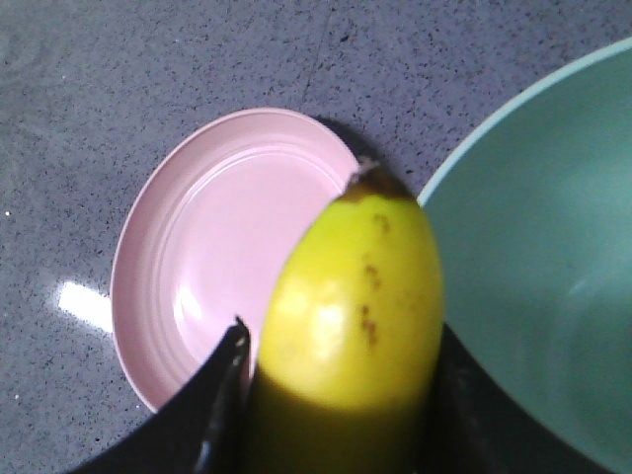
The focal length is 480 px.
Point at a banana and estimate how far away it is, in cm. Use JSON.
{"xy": [354, 323], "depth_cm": 8.3}
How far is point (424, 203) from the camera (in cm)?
16.4
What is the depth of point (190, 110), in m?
0.382
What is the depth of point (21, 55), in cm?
55.4
